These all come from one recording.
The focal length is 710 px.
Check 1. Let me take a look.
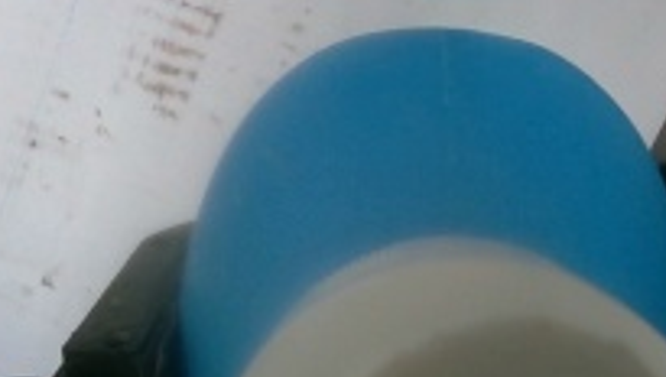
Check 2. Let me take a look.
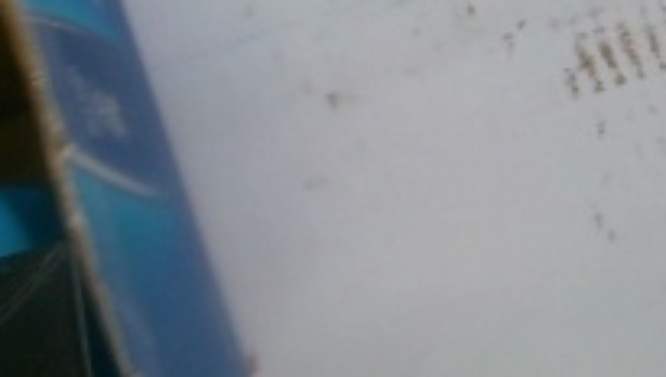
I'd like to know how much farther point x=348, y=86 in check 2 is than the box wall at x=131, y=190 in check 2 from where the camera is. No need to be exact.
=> 0.11 metres
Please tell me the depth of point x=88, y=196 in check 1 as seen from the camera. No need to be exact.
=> 0.39 metres
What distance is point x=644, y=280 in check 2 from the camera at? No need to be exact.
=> 0.35 metres
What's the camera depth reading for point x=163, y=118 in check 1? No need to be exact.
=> 0.38 metres
